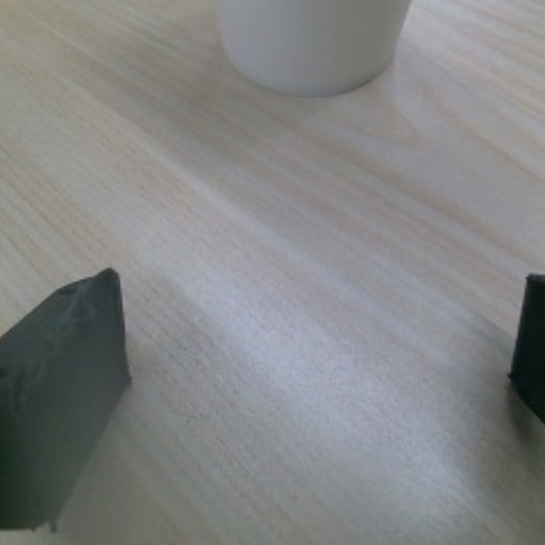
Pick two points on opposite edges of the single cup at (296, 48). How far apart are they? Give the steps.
Real span ≈ 4.9 cm
Edges: (223, 48), (393, 48)
Span in the image = 393 - 223 = 170 px
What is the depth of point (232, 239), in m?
0.121
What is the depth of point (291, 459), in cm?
9.7
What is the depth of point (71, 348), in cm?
7.2
